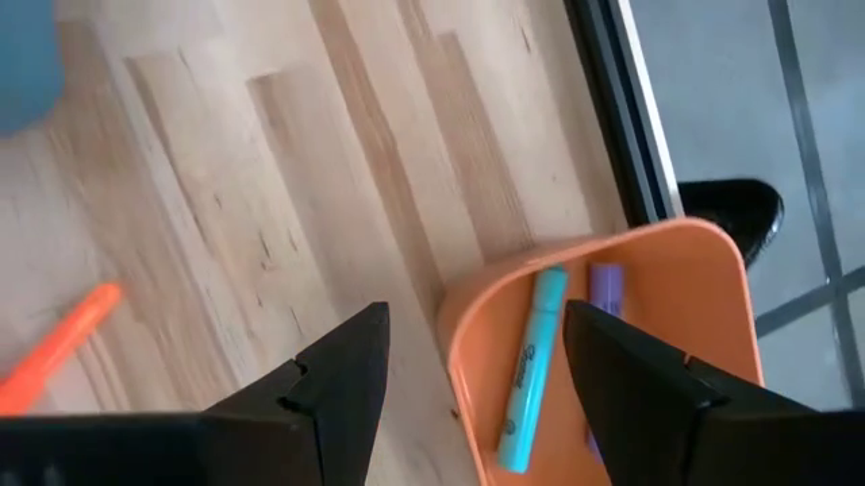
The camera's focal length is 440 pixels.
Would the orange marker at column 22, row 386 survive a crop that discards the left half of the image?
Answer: no
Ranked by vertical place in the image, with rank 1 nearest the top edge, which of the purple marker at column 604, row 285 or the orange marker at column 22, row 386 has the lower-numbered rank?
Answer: the purple marker
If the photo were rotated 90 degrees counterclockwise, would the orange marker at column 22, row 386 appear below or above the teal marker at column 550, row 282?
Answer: below
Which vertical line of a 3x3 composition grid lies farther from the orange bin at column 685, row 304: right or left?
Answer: left
